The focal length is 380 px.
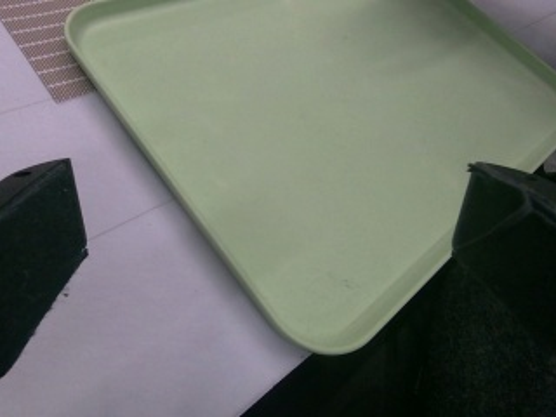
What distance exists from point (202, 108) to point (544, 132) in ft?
0.967

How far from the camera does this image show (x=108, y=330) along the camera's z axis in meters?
0.161

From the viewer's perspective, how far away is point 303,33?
308 mm

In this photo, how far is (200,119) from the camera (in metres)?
0.233

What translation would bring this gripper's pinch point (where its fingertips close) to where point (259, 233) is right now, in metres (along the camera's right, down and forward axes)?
(-0.005, 0.018, 0.100)

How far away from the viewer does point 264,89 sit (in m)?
0.264

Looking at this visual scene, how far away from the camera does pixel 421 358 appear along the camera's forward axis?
261 millimetres

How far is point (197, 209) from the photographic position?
194 mm

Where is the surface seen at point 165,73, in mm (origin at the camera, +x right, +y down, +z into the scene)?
(-74, -89, 242)

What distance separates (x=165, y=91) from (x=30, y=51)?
8.7cm

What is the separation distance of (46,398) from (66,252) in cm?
10.4

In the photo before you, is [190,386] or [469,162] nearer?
[190,386]

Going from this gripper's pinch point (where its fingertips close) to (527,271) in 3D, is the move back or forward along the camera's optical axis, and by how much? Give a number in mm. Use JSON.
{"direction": "back", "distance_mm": 37}

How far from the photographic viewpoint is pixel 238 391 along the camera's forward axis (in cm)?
16.8

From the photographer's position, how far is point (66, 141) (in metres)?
0.199

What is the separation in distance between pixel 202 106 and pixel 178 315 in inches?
5.21

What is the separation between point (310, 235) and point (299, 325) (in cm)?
5.2

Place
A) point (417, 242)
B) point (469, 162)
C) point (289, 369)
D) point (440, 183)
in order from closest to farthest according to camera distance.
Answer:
point (289, 369)
point (417, 242)
point (440, 183)
point (469, 162)

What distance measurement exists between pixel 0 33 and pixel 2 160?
97 mm

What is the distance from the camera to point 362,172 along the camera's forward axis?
25.4 cm

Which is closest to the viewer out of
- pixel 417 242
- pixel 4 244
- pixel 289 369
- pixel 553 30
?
pixel 4 244

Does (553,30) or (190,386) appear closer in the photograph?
(190,386)

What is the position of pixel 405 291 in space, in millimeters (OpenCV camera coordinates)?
(69, 45, 211)

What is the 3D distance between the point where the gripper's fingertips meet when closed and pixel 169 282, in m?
0.097

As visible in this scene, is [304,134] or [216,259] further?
[304,134]

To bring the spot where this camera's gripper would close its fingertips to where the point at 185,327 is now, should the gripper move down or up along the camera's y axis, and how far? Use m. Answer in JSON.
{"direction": "down", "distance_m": 0.060}

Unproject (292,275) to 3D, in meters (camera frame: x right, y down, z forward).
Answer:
(0.007, 0.035, 0.201)
